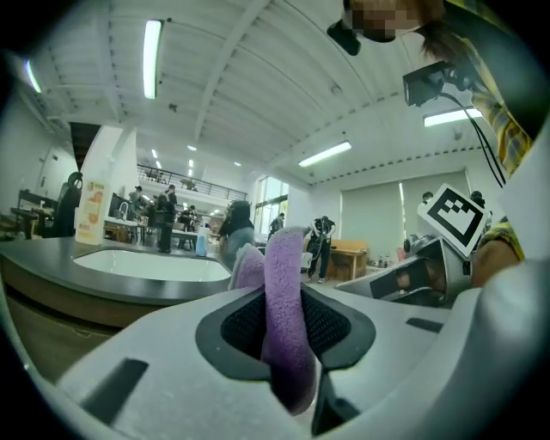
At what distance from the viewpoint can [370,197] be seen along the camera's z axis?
319.3 centimetres

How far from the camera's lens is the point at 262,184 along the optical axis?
5357mm

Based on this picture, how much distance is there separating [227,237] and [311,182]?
12.014ft

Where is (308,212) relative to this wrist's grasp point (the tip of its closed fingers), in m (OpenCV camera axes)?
(0.993, -0.300, 4.496)

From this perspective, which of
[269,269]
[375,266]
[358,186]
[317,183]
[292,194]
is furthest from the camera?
[292,194]

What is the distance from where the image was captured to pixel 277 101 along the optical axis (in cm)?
161.7

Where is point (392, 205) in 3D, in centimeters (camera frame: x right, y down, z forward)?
(286.3, -35.2, 271.0)

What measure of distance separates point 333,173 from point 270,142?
6.831 ft

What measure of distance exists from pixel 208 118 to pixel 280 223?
132.69 inches

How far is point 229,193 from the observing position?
5141 mm

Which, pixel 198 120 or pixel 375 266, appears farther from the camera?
pixel 375 266

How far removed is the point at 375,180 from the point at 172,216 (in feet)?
13.410

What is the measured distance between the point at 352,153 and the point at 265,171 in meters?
2.290

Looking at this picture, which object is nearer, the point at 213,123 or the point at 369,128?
the point at 369,128

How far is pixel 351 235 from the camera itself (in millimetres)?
3497

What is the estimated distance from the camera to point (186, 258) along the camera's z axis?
1.426ft

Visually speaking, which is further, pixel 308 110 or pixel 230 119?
pixel 230 119

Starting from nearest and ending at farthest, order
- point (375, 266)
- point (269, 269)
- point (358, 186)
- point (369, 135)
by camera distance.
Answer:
point (269, 269)
point (369, 135)
point (375, 266)
point (358, 186)

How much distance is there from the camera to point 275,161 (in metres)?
3.190

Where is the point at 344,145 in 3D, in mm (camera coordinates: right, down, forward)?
(1117, -1297, 1962)

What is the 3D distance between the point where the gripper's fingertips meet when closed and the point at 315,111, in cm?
247.9

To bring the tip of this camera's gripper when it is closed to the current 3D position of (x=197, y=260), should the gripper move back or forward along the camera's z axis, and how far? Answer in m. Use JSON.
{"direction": "forward", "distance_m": 0.337}

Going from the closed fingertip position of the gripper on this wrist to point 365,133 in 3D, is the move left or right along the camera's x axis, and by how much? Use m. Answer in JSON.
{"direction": "right", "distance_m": 1.597}

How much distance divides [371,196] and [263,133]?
320.7cm

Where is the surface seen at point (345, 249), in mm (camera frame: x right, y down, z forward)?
(1634, 753, 2997)

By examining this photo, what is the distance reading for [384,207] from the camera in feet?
9.421

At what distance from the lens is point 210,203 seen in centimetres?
483.3
